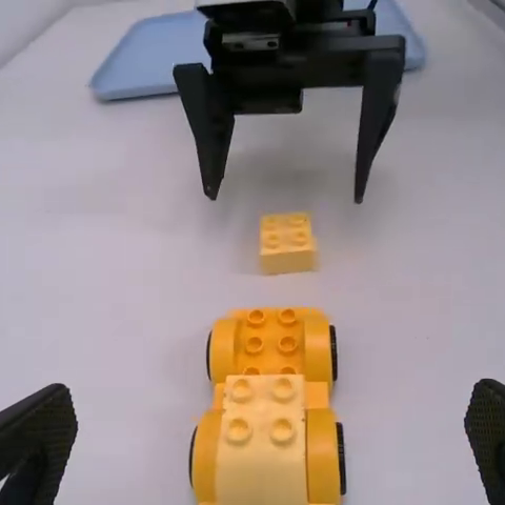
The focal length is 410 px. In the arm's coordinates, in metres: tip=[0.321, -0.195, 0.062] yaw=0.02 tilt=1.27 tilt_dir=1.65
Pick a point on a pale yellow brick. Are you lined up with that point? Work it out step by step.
Pale yellow brick: at (261, 442)
Going straight down, the gripper lands at: (304, 493)
Error right in the picture: about -0.014 m
Error up in the picture: about 0.016 m
Picture right, in the arm's axes = (cos(yaw), sin(yaw)) = (cos(0.02), sin(0.02)) = (1.000, 0.020)
Picture up, in the arm's axes = (-sin(yaw), cos(yaw)) = (-0.020, 1.000)
Move = error right * picture right + error up * picture up = -0.014 * (1.000, 0.020) + 0.016 * (-0.020, 1.000) = (-0.014, 0.016) m
Goal = tip + move = (0.321, -0.195) + (-0.014, 0.016) = (0.307, -0.179) m
Distance to move = sqrt((-0.014)^2 + 0.016^2) = 0.021 m
Lined up (within 0.02 m)? 0.021 >= 0.02, so no
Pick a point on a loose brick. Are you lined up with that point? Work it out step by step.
Loose brick: at (286, 244)
Going straight down, the gripper lands at: (304, 493)
Error right in the picture: about -0.004 m
Error up in the picture: about 0.139 m
Picture right, in the arm's axes = (cos(yaw), sin(yaw)) = (cos(0.02), sin(0.02)) = (1.000, 0.020)
Picture up, in the arm's axes = (-sin(yaw), cos(yaw)) = (-0.020, 1.000)
Move = error right * picture right + error up * picture up = -0.004 * (1.000, 0.020) + 0.139 * (-0.020, 1.000) = (-0.007, 0.139) m
Goal = tip + move = (0.321, -0.195) + (-0.007, 0.139) = (0.314, -0.056) m
Distance to move = sqrt((-0.007)^2 + 0.139^2) = 0.139 m
Lined up (within 0.02 m)? 0.139 >= 0.02, so no
